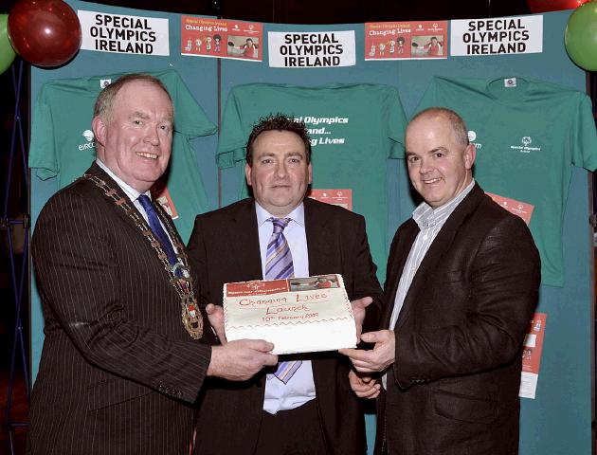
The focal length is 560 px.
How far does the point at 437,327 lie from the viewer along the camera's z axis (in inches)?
93.7

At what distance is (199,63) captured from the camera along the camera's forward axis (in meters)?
4.64

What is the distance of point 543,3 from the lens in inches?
197

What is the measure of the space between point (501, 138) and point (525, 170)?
1.03 ft

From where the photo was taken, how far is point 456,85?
4.56 meters

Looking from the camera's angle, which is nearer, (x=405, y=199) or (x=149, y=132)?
(x=149, y=132)

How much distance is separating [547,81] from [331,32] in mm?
1813

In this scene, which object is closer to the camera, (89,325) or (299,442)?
(89,325)

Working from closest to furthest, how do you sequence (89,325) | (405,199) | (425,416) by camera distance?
(89,325) → (425,416) → (405,199)

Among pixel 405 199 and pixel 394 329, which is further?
pixel 405 199

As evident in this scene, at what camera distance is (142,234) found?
7.38 ft

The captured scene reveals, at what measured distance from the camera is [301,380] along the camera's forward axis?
8.96 ft

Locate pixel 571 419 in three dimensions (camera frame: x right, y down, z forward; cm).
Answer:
(220, 154, 453)

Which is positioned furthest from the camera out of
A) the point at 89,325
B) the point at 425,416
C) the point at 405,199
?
the point at 405,199

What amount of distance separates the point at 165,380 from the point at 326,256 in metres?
1.13

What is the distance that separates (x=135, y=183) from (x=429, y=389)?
5.02 feet

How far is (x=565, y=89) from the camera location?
176 inches

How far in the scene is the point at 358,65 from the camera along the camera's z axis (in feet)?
15.5

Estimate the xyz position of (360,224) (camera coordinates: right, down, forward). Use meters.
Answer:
(0.34, -0.02, 3.10)

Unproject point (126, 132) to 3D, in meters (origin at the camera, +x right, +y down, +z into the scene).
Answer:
(-0.72, -0.40, 2.36)

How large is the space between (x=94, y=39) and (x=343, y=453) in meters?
3.57

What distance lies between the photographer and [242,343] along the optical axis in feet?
7.11

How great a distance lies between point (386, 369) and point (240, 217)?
1113 mm
